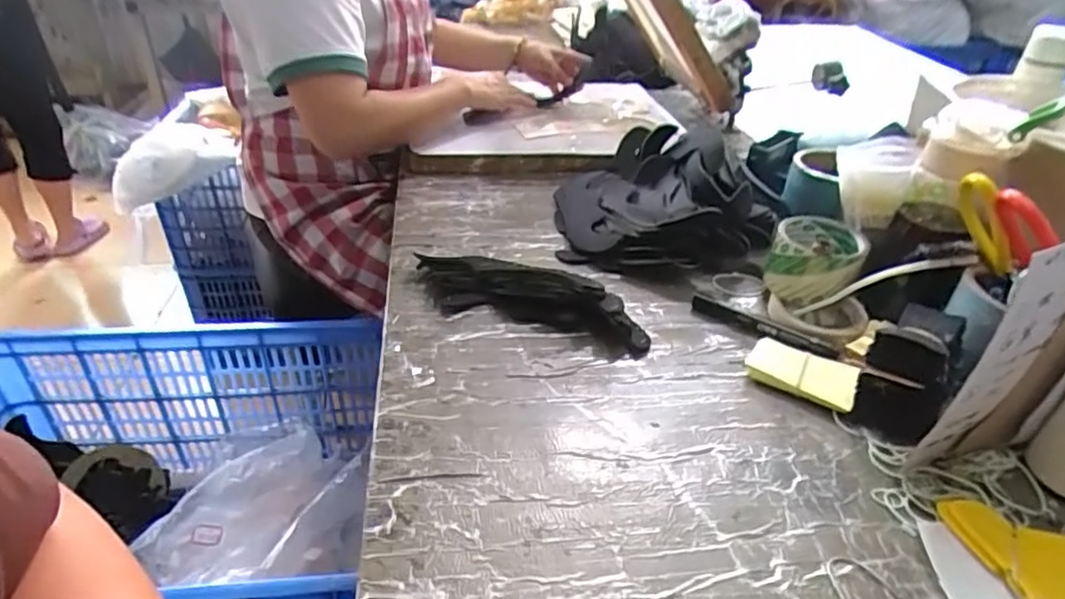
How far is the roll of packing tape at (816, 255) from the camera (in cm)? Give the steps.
Edges: (766, 257), (866, 257)
Actual size ≈ 10.6 cm
Apparent size = 866 - 766 = 100 px
Focal length ≈ 630 px
Distance = focal length · actual size / apparent size = 630 · 10.6 / 100 = 66.8 cm
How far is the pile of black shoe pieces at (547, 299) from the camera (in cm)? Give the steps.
Edges: (423, 280), (647, 333)
Actual size ≈ 23.4 cm
Apparent size = √((647 - 423)² + (333 - 280)²) = 230 px
Distance = focal length · actual size / apparent size = 630 · 23.4 / 230 = 64.1 cm
